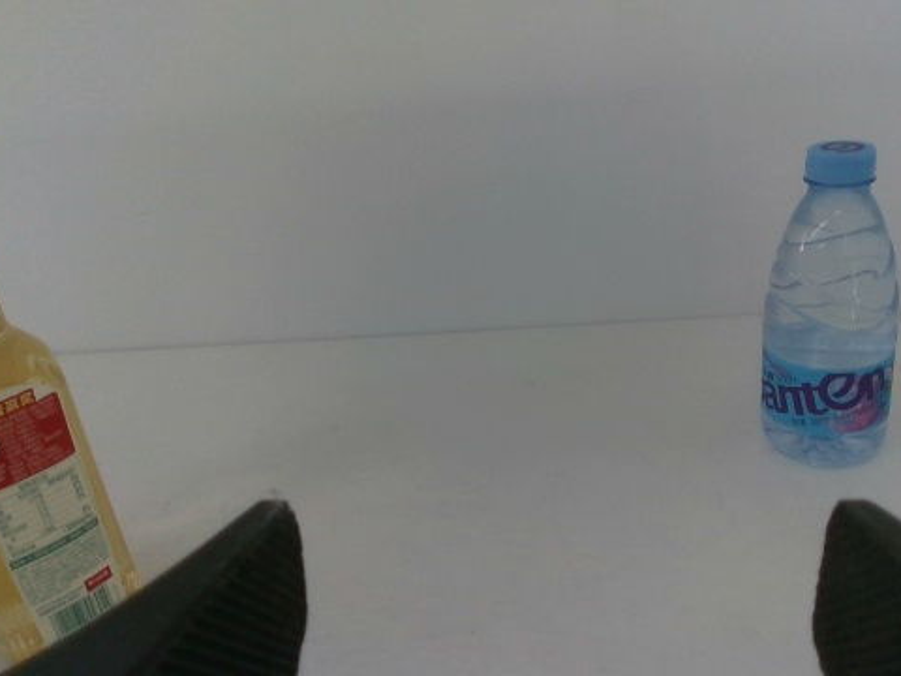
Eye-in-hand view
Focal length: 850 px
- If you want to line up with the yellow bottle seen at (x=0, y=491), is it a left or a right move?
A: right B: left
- B
